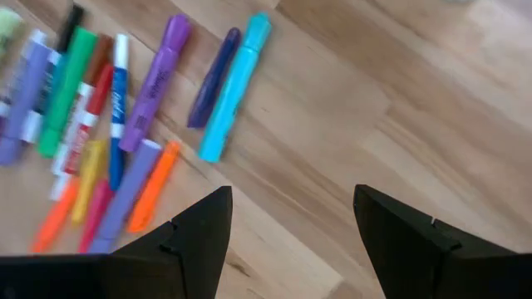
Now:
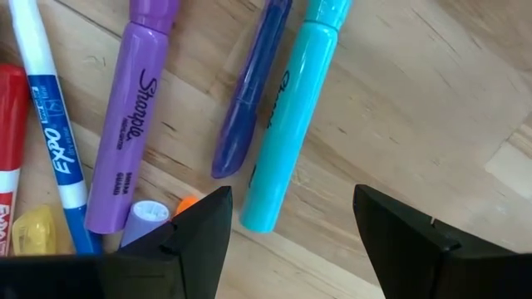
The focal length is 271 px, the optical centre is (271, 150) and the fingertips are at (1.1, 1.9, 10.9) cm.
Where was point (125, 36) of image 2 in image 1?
[158, 51]
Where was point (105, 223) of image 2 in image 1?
[128, 144]
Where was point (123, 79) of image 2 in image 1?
[153, 70]
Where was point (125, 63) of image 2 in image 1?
[155, 63]
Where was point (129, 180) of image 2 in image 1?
[145, 123]
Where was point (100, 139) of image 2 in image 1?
[137, 99]
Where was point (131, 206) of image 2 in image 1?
[143, 138]
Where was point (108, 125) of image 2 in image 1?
[141, 91]
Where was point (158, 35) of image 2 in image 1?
[173, 51]
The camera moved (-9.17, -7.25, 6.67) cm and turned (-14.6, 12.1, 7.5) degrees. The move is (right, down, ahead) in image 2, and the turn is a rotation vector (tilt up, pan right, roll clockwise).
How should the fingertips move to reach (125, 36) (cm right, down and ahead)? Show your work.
In image 1: (158, 51)
Lens distortion: small
Corrected for the turn = (158, 51) rotated by (14.6, -12.1, -7.5) degrees = (37, -34)
Disparity in x = 37 - 125 = -88 px
Pixels from centre = 37 - 271 = -234 px
Depth = (focal length * move right - pixels from centre * move ahead) / disparity = (271 * (-9.17) - (-234) * 6.67) / (-88) = (-2485.07 - (-1560.78)) / (-88) = -924.29 / (-88) = 10.5 cm
Right of the camera = (x - centre x) * depth / focal length = (125 - 271) * 10.5 / 271 = -5.7 cm
Down from the camera = (y - centre y) * depth / focal length = (36 - 150) * 10.5 / 271 = -4.4 cm
Offset = (right, down, depth) - fingertips = (-5.7, -4.4, 10.5) - (1.1, 1.9, 10.9) = (-6.8, -6.3, -0.4) cm
Would the fingertips close on that exact spot? no
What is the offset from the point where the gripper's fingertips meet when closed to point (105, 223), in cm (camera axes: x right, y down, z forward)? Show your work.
In image 1: (128, 144)
Lens distortion: small
Corrected for the turn = (128, 144) rotated by (14.6, -12.1, -7.5) degrees = (33, 93)
Disparity in y = 93 - 223 = -130 px
Pixels from centre = 93 - 150 = -57 px
Depth = (focal length * move down - pixels from centre * move ahead) / disparity = (271 * (-7.25) - (-57) * 6.67) / (-130) = (-1964.75 - (-380.19)) / (-130) = -1584.56 / (-130) = 12.2 cm
Right of the camera: about -7.6 cm
Down from the camera: about 3.4 cm
Offset = (right, down, depth) - fingertips = (-7.6, 3.4, 12.2) - (1.1, 1.9, 10.9) = (-8.7, 1.5, 1.3) cm
Would the fingertips close on that exact spot? no
